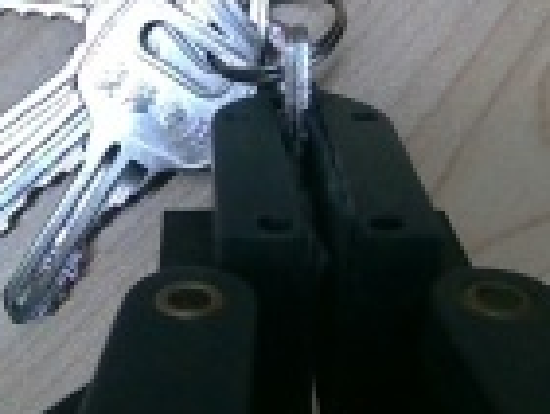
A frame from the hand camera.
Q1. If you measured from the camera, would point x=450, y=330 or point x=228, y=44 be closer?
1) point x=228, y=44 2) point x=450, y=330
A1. 2

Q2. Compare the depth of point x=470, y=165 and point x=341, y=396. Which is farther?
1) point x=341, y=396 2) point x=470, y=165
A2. 2

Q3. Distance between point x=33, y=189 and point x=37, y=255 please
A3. 0.010 m

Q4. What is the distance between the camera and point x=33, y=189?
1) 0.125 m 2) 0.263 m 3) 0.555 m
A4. 1

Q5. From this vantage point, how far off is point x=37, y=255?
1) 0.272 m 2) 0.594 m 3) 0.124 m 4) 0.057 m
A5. 3

